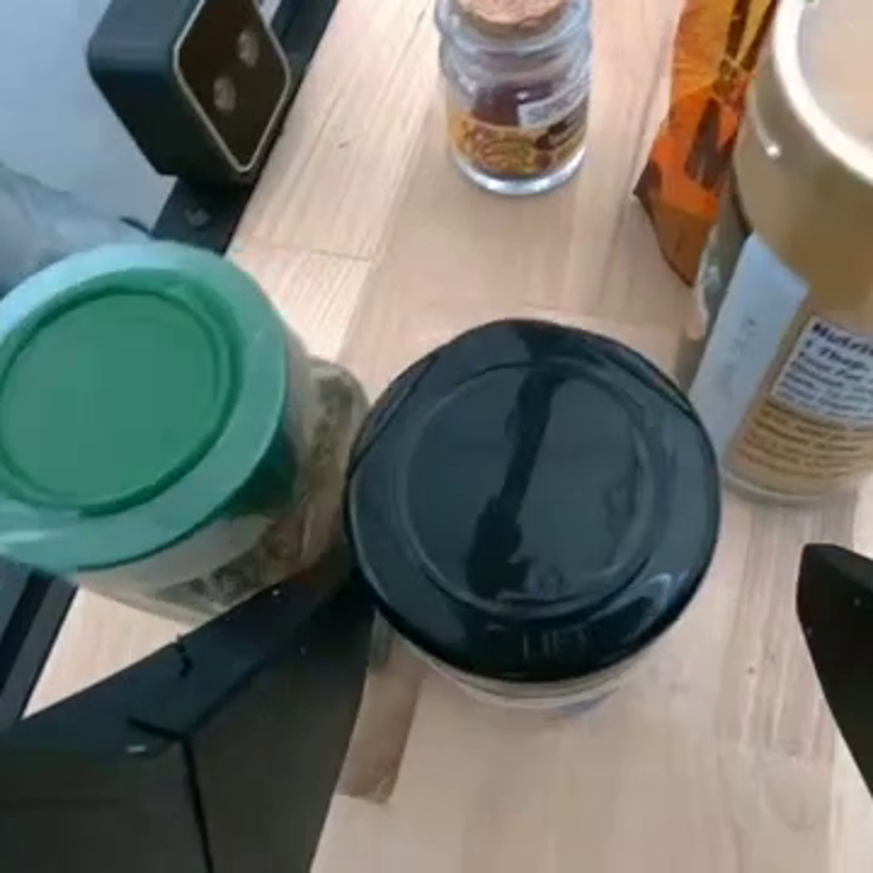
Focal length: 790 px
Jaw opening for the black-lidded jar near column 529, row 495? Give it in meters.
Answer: 0.043 m
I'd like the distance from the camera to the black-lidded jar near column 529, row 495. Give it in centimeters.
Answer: 8.9 cm
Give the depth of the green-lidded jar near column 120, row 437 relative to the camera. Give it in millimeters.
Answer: 94 mm
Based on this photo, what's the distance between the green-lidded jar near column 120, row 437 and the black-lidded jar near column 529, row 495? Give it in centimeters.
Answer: 5.0 cm
